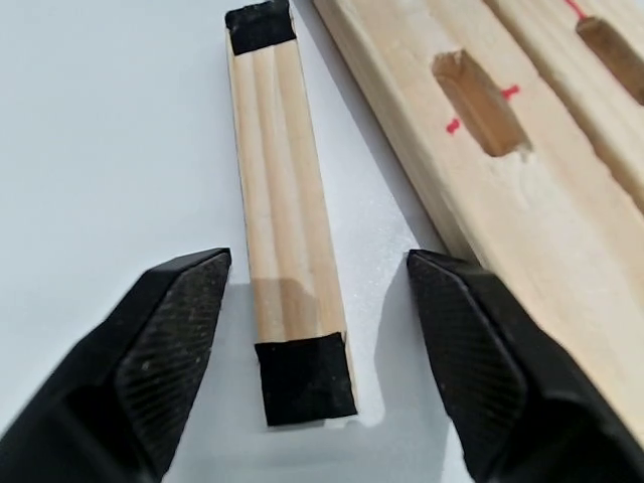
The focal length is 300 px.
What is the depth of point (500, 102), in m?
0.096
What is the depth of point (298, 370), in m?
0.084
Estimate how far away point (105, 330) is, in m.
0.056
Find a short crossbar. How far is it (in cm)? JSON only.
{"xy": [286, 202], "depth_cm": 9.6}
